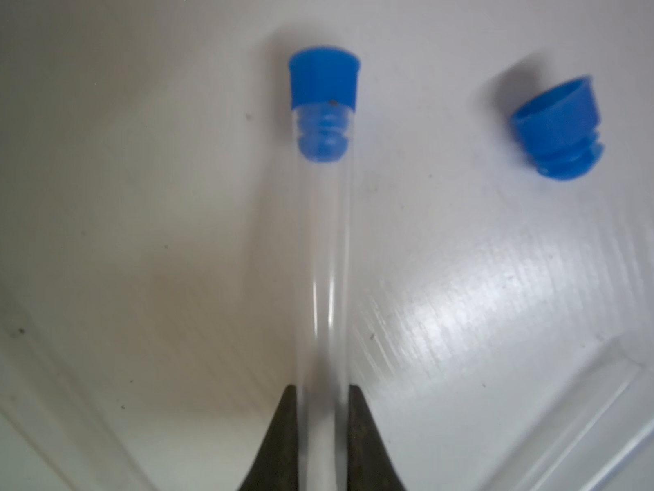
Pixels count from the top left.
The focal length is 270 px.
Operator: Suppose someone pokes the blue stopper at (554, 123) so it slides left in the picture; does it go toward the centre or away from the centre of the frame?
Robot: Toward the centre
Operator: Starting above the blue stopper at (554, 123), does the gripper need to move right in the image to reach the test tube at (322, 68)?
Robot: No
